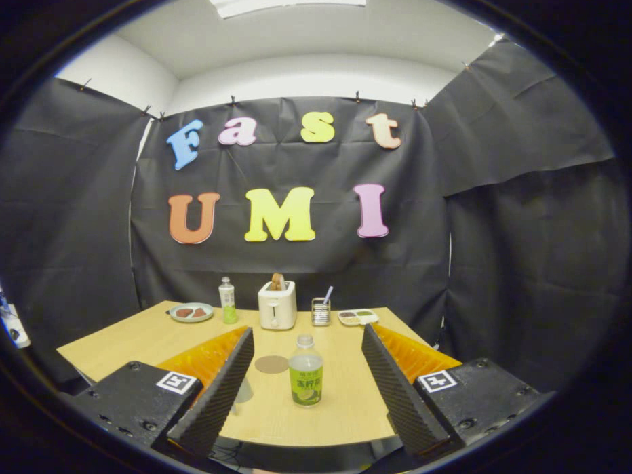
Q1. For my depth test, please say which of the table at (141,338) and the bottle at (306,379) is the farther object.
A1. table

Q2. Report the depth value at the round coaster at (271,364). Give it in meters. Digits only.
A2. 0.470

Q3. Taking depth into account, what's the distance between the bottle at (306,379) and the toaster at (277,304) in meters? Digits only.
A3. 0.427

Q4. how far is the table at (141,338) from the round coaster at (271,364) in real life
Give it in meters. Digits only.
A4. 0.458

